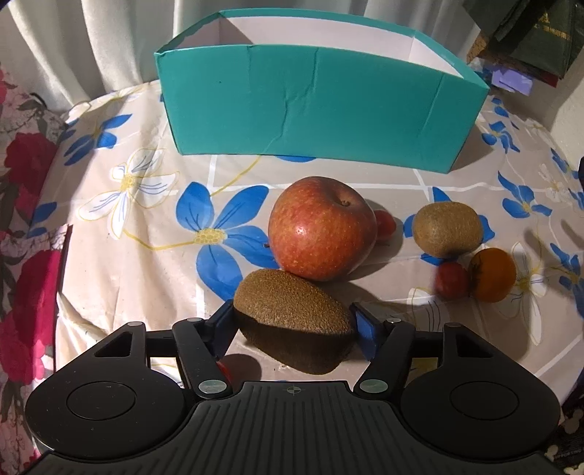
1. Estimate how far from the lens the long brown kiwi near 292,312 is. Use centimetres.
Roughly 12.1 cm.
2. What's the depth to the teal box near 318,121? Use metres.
The camera is 0.213 m from the teal box near 318,121.
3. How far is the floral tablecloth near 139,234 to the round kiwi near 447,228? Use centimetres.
My estimate is 23.3 cm.
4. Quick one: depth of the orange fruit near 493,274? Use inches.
Approximately 6.0 in.
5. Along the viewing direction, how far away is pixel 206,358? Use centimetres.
Depth: 7.4 cm.
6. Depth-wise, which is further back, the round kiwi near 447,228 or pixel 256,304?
Looks like the round kiwi near 447,228.
